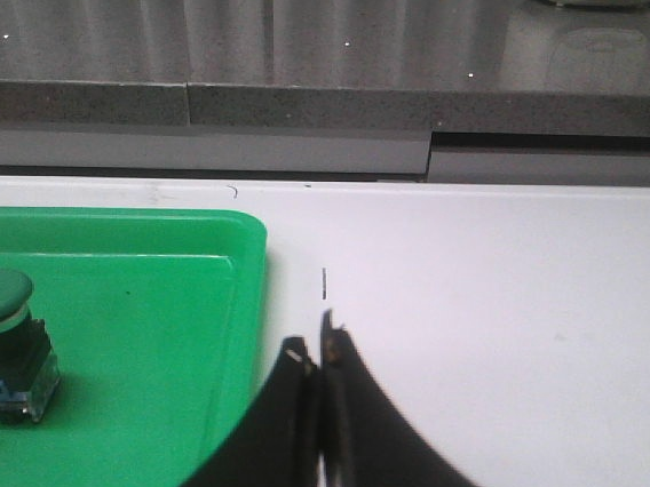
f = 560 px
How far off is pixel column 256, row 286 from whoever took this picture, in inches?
I'd say 14.2 inches.
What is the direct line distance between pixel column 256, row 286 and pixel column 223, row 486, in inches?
Roughly 11.7 inches.
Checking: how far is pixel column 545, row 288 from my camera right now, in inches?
Somewhere near 16.3 inches.
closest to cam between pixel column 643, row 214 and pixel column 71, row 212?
Pixel column 71, row 212 is closer.
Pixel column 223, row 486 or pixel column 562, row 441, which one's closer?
I'd say pixel column 223, row 486.
